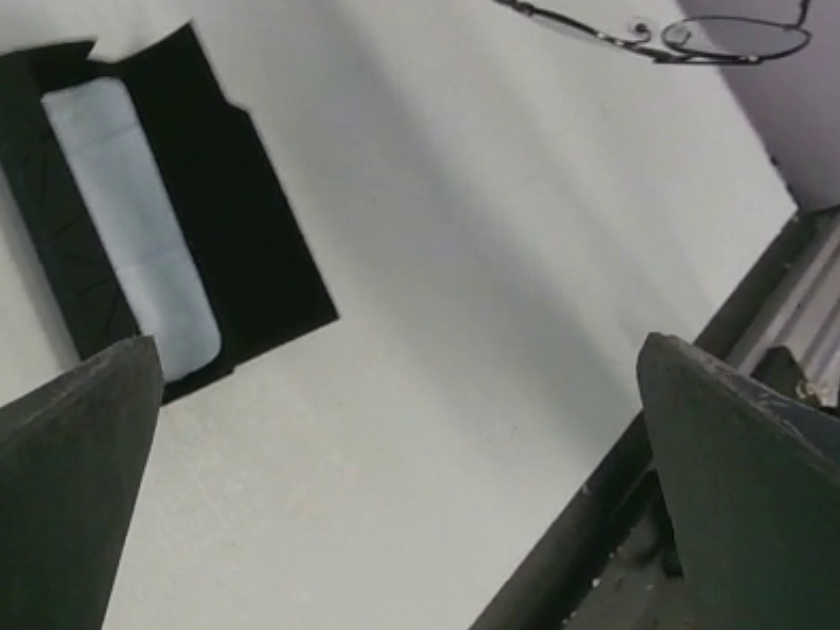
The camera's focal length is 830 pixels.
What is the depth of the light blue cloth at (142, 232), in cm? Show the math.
True size ~ 14.1 cm
Endpoints: (80, 86), (202, 370)
Apparent size = sqrt((202 - 80)**2 + (370 - 86)**2) = 309 px
Distance = focal length * true size / apparent size = 830 * 14.1 / 309 = 37.9 cm
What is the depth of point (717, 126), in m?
0.68
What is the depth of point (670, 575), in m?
0.51
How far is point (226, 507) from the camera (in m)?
0.37
